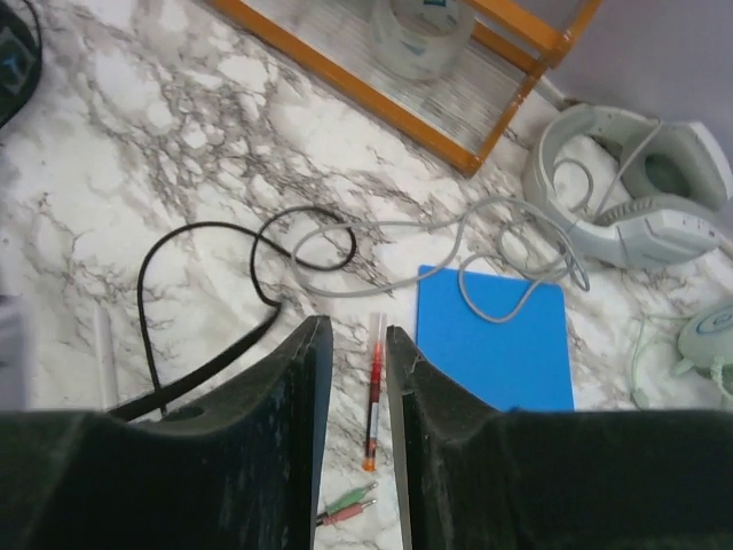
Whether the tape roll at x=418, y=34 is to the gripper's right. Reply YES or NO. YES
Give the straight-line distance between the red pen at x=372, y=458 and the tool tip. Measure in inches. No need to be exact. approx 11 in
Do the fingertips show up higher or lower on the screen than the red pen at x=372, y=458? Higher.
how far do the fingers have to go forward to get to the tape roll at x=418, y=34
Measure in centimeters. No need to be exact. Roughly 42 cm.
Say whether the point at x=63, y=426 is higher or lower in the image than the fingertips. Lower.
